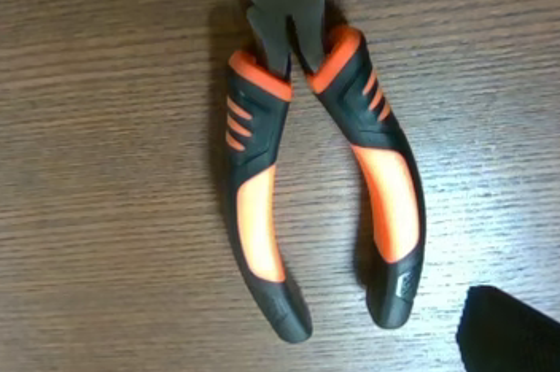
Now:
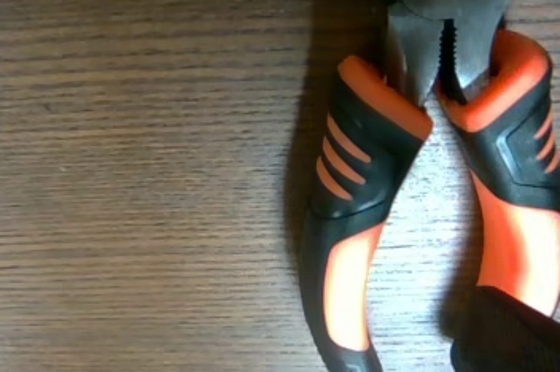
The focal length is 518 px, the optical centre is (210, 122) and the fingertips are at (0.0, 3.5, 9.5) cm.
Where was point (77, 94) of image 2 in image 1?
[54, 92]
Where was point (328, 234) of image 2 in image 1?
[236, 181]
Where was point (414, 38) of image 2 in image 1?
[269, 31]
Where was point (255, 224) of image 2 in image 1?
[193, 190]
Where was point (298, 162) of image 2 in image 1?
[216, 136]
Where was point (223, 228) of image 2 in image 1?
[169, 195]
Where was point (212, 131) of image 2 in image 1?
[152, 115]
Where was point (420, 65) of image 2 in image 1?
[277, 49]
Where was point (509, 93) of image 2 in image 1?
[337, 61]
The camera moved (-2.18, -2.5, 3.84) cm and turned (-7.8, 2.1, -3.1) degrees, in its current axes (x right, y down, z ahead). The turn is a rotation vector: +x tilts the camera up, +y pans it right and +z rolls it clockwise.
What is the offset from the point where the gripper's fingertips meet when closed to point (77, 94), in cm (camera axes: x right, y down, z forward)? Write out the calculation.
In image 1: (54, 92)
Lens distortion: small
With the camera's turn undone = (54, 92) rotated by (7.8, -2.1, 3.1) degrees = (34, 10)
Shift in y = 10 - 94 = -84 px
Pixels from centre = 10 - 122 = -112 px
Depth = (focal length * move down - pixels from centre * move ahead) / shift = (518 * (-2.5) - (-112) * 3.84) / (-84) = (-1295 - (-430.08)) / (-84) = -864.92 / (-84) = 10.3 cm
Right of the camera = (x - centre x) * depth / focal length = (77 - 210) * 10.3 / 518 = -2.6 cm
Down from the camera = (y - centre y) * depth / focal length = (94 - 122) * 10.3 / 518 = -0.6 cm
From the fingertips = (right, down, depth) - fingertips = (-2.6, -0.6, 10.3) - (0.0, 3.5, 9.5) = (-2.6, -4.1, 0.8) cm
Between the fingers? no
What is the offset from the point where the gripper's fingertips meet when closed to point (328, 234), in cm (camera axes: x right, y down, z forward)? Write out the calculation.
In image 1: (236, 181)
Lens distortion: small
With the camera's turn undone = (236, 181) rotated by (7.8, -2.1, 3.1) degrees = (216, 111)
Shift in y = 111 - 234 = -123 px
Pixels from centre = 111 - 122 = -11 px
Depth = (focal length * move down - pixels from centre * move ahead) / shift = (518 * (-2.5) - (-11) * 3.84) / (-123) = (-1295 - (-42.24)) / (-123) = -1252.76 / (-123) = 10.2 cm
Right of the camera = (x - centre x) * depth / focal length = (328 - 210) * 10.2 / 518 = 2.3 cm
Down from the camera = (y - centre y) * depth / focal length = (234 - 122) * 10.2 / 518 = 2.2 cm
From the fingertips = (right, down, depth) - fingertips = (2.3, 2.2, 10.2) - (0.0, 3.5, 9.5) = (2.3, -1.3, 0.7) cm
Between the fingers? maybe
